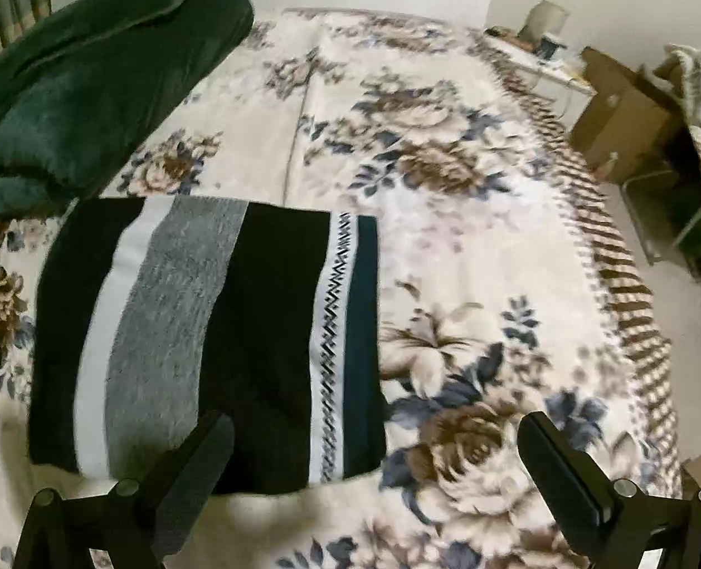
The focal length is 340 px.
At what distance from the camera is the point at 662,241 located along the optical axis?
1035 millimetres

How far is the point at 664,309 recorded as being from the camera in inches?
33.71

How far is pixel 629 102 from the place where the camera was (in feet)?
2.93

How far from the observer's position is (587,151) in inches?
45.74

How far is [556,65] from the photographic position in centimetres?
87.3

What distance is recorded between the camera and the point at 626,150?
1131 millimetres
